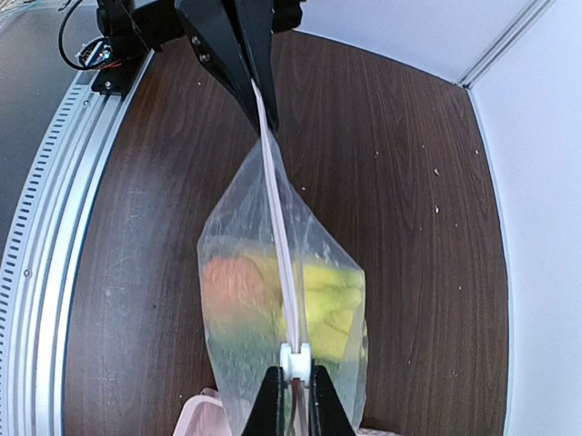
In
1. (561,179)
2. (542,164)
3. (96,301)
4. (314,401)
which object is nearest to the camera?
(314,401)

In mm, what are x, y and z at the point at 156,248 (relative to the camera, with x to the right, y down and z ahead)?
(-174, 41, 359)

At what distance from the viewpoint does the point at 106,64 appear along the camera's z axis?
1.357ft

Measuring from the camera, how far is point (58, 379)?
26.7cm

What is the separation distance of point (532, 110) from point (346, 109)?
1.340 ft

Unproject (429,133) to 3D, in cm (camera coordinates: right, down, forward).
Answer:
(26.3, -16.3, 55.1)

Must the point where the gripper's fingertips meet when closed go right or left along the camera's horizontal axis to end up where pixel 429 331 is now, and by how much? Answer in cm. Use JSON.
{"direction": "right", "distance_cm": 20.0}

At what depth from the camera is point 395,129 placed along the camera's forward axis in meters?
0.53

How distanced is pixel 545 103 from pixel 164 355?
0.78 metres

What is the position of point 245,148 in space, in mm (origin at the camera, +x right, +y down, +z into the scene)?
(-72, -98, 438)

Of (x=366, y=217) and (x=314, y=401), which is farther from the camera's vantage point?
(x=366, y=217)

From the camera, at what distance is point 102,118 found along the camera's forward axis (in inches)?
15.53

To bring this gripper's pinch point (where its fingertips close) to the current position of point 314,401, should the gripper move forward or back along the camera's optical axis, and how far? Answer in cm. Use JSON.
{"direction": "back", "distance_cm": 2.2}

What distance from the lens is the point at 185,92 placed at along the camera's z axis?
0.45 m

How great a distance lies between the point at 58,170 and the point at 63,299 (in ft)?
0.60

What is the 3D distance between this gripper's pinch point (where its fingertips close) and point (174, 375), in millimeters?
298

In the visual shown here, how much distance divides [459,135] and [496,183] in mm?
130

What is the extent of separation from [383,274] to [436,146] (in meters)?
0.29

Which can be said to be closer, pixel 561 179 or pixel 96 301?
pixel 96 301

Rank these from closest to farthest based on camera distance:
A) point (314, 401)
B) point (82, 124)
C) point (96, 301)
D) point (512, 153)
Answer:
1. point (314, 401)
2. point (96, 301)
3. point (82, 124)
4. point (512, 153)

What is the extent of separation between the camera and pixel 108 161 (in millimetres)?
378

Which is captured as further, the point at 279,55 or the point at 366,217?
the point at 279,55

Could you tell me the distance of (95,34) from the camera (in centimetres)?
44.1

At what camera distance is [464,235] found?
0.49m

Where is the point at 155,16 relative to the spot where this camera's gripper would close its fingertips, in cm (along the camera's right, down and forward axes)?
(-7.2, -15.5, 2.9)

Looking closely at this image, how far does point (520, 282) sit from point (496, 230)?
114 mm

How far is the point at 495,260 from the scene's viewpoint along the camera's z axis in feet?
1.62
